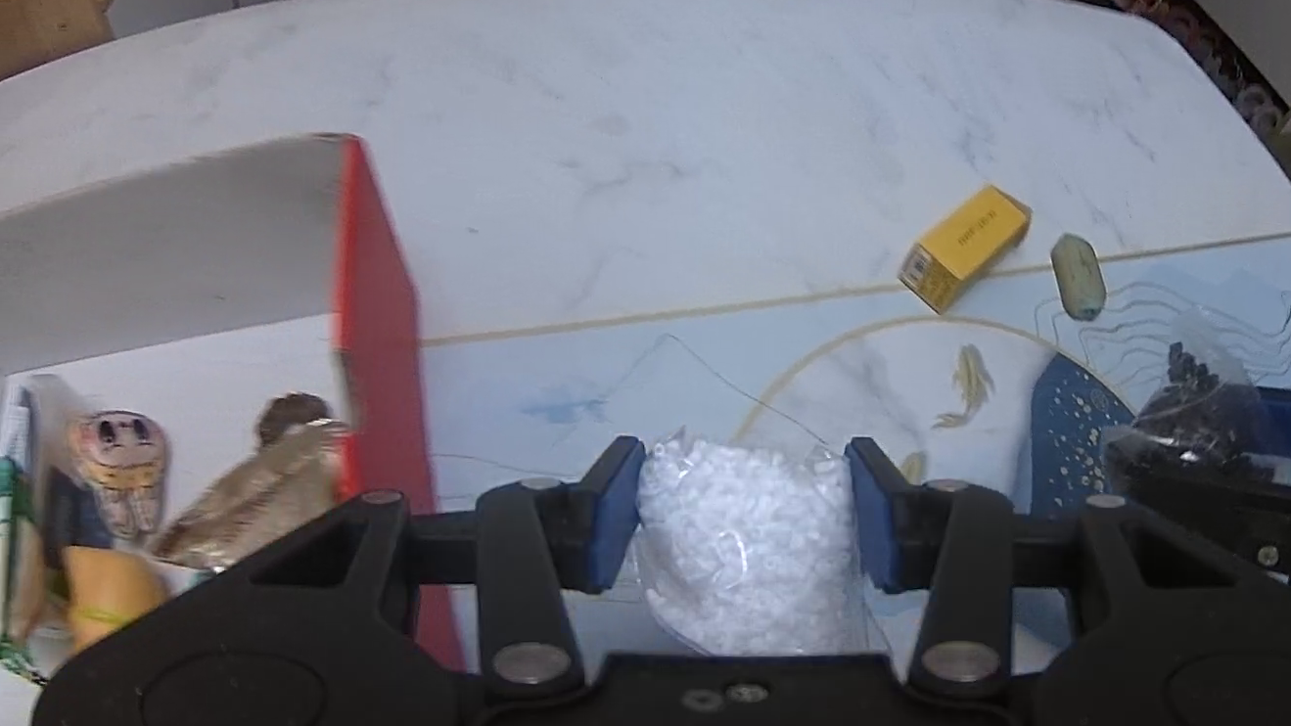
Q: Would the pale green soap bar at (1077, 266) get closer to the centre if the camera's view shifted right?
A: yes
Q: Which side should I shove the cardboard box at (207, 289) from, left or right, so it slides out of the frame across the closer side edge?
A: right
